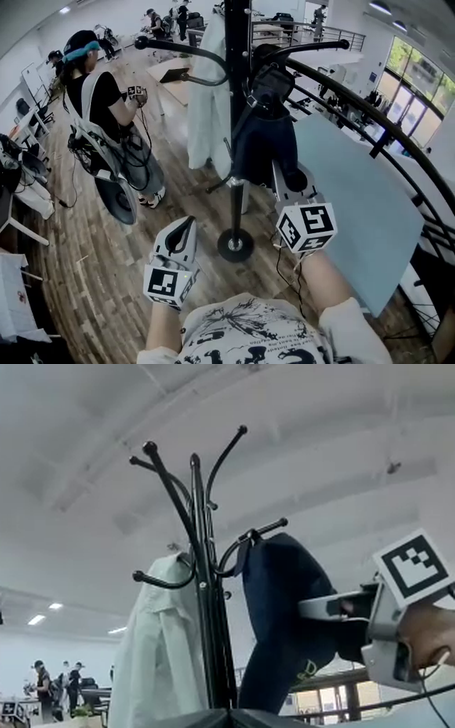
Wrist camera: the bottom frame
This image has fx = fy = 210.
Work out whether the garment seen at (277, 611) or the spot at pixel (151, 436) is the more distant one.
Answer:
The spot at pixel (151, 436)
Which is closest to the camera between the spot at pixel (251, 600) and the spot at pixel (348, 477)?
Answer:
The spot at pixel (251, 600)
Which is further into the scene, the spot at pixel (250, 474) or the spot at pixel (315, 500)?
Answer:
The spot at pixel (315, 500)
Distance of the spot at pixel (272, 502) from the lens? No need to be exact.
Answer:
363 cm
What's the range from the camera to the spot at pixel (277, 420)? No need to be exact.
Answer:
241 cm
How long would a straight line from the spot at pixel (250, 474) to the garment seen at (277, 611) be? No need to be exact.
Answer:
305 cm
